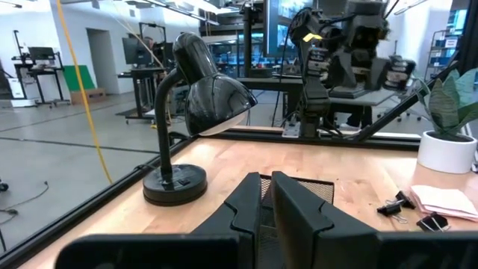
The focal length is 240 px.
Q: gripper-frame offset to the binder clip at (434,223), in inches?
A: right 10.7, down 7.2, forward 7.5
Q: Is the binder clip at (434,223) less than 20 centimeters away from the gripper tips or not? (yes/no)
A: no
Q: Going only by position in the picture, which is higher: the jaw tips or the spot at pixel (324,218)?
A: the jaw tips
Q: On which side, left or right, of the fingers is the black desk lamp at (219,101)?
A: left
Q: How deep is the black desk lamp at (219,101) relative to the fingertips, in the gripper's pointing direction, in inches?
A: 10.2
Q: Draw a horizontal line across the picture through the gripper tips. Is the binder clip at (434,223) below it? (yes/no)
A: yes
